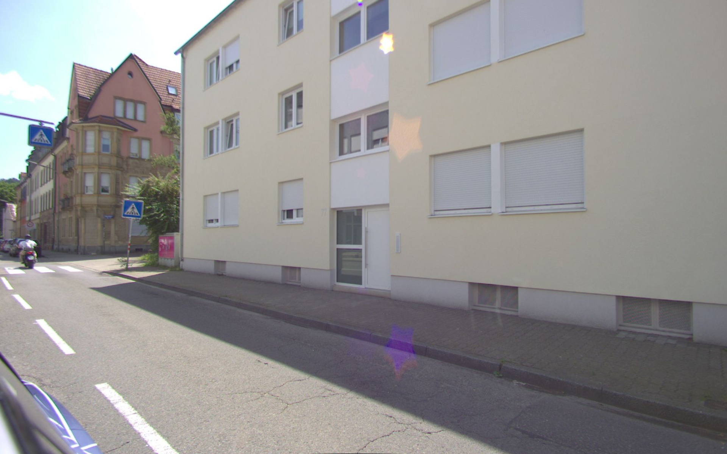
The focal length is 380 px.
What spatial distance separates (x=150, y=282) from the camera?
42.9ft

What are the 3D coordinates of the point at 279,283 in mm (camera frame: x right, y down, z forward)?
(-2404, 1730, 11622)

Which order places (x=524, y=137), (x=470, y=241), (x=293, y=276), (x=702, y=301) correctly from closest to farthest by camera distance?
(x=702, y=301)
(x=524, y=137)
(x=470, y=241)
(x=293, y=276)

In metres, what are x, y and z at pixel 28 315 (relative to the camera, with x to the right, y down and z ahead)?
(-6.59, 1.75, 7.57)

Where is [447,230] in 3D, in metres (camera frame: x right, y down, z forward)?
(1.82, 0.10, 7.64)

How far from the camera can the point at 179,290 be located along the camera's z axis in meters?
11.0

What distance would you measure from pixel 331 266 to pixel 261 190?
403 centimetres

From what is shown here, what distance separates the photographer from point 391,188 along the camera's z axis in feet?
28.5

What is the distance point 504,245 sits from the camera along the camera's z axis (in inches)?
270

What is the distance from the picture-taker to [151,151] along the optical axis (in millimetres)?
34237

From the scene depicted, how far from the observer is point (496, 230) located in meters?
6.97

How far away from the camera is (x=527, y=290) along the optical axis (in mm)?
6581

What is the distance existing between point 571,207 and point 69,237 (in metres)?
43.5

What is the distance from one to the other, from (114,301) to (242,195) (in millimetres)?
5170

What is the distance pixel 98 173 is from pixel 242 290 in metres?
27.9

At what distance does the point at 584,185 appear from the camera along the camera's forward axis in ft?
20.1

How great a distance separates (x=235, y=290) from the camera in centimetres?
1101

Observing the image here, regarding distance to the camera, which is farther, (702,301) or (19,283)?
(19,283)

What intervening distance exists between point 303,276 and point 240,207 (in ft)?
13.6

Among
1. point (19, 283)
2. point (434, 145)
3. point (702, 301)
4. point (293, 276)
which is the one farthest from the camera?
point (19, 283)

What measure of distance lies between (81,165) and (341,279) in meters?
31.6

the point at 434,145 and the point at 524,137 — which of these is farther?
the point at 434,145

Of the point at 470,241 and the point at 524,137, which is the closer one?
the point at 524,137
